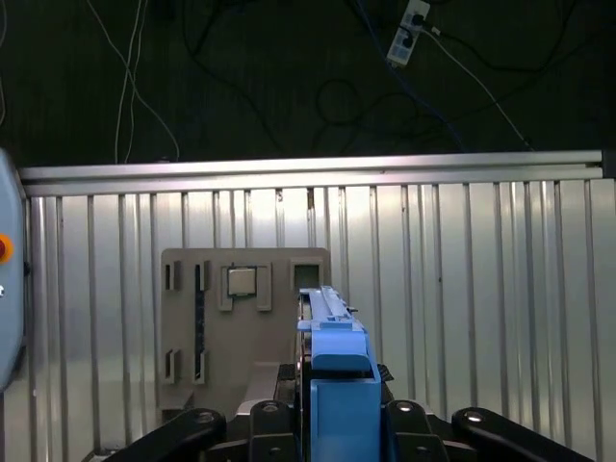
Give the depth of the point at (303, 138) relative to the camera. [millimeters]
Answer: The depth is 1333mm.
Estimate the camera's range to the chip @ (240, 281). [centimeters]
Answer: 46.6cm, roughly.
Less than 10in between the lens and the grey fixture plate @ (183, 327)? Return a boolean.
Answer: false
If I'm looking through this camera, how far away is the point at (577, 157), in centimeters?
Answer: Roughly 48.8cm.
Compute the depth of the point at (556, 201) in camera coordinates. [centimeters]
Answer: I'd say 49.2cm.
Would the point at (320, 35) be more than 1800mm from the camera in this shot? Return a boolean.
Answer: false
